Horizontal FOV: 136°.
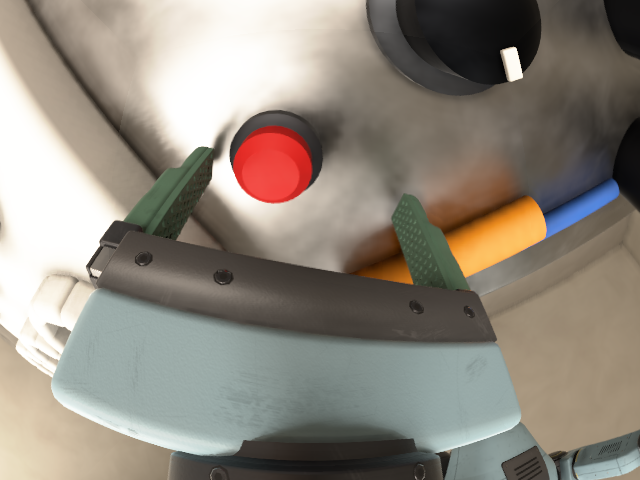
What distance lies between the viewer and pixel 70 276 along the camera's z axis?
0.435ft

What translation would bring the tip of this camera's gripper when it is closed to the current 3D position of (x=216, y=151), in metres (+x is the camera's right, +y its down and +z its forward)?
(-0.054, -0.020, -0.006)

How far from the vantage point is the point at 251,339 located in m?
0.05

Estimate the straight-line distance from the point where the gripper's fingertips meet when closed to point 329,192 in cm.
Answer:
2.0

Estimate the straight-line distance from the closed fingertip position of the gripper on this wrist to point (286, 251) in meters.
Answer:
0.07

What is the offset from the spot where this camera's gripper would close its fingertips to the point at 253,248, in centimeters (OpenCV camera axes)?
(-4.3, 3.8, 4.5)

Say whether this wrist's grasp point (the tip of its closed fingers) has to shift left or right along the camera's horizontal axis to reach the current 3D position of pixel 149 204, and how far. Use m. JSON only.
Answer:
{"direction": "left", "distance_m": 0.057}

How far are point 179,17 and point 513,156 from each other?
21.7 cm

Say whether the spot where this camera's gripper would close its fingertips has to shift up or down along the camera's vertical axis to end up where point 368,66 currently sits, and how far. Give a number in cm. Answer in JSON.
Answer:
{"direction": "up", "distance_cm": 5.5}

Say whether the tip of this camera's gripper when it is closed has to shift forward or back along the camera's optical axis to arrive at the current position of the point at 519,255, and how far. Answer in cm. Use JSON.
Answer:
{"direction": "forward", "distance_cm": 6.0}

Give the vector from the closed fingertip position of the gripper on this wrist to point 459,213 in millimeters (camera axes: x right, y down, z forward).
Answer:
(107, 13, 27)

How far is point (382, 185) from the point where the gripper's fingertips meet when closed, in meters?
0.05

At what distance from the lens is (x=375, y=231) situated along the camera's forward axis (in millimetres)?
186

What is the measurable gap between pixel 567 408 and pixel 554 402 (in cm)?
13.0

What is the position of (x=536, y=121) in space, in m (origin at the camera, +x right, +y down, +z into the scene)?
(0.144, -0.079, 0.125)

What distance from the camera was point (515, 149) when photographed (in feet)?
0.46

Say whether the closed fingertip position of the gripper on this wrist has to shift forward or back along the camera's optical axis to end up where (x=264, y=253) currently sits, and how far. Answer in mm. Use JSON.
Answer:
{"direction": "forward", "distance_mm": 49}

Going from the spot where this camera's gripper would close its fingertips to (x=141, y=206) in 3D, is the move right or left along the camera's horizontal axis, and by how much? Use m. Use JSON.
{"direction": "left", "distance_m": 0.060}

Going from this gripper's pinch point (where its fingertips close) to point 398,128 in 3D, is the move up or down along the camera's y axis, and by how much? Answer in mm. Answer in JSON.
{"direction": "up", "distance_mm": 30}

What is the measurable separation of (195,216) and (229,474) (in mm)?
171
